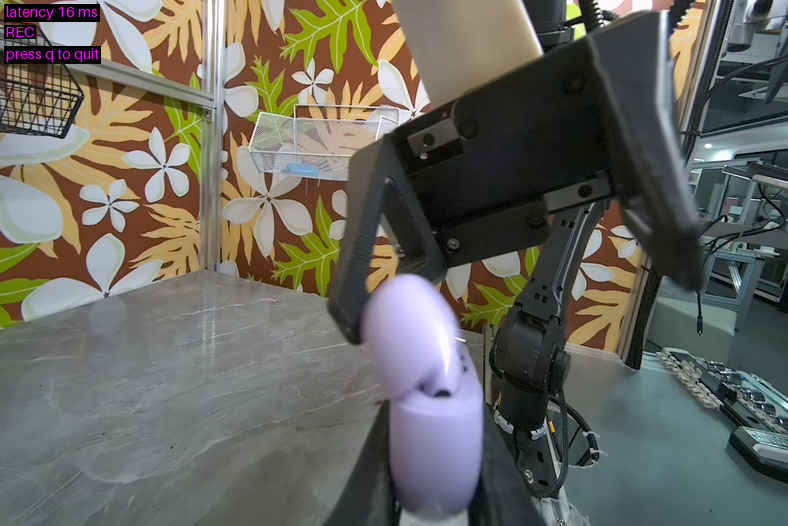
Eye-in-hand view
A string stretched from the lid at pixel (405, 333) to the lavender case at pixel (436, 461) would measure 2 cm.
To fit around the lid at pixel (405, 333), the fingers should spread 2 cm.
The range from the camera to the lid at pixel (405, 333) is 7 cm.
